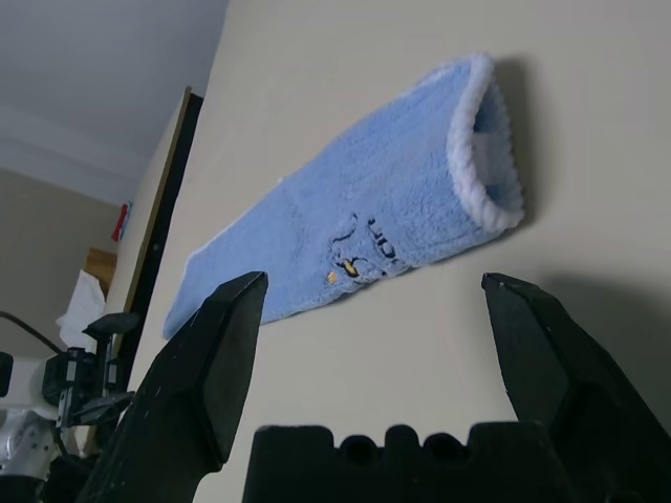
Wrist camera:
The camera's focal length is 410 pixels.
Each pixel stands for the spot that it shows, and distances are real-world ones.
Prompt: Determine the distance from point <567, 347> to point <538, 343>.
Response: 0.8 centimetres.

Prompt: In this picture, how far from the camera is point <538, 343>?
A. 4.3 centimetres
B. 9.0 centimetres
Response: B

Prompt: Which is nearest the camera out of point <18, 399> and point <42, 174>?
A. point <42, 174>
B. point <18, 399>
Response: B

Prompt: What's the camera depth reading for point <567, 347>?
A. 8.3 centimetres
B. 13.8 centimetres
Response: A

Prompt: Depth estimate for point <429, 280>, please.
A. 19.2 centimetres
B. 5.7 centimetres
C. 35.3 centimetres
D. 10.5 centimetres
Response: A

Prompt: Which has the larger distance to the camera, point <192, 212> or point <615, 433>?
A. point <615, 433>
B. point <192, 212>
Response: B

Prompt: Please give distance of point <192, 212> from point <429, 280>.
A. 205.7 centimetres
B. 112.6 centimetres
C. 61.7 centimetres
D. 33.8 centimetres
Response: C

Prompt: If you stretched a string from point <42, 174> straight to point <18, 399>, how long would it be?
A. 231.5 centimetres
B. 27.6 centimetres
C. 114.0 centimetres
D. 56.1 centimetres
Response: A

